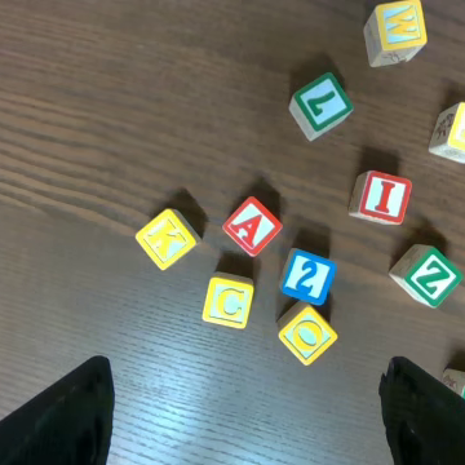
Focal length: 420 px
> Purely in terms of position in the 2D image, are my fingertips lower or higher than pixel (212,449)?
Higher.
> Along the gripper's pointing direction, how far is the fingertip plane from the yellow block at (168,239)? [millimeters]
175 mm.
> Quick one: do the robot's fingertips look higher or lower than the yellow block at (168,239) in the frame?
Lower.
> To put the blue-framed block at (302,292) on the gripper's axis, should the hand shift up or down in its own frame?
Down.
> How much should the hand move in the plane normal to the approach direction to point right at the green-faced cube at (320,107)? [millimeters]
Right by 50 mm, then up by 25 mm.
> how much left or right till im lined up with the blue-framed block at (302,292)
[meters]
Right by 0.039 m.
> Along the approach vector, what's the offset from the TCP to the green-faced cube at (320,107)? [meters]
0.211 m.
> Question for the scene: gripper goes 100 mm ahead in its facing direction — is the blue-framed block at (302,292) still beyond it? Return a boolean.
True
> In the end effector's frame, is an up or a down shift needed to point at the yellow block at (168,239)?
Down.
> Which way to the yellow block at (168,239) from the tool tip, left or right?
Left.
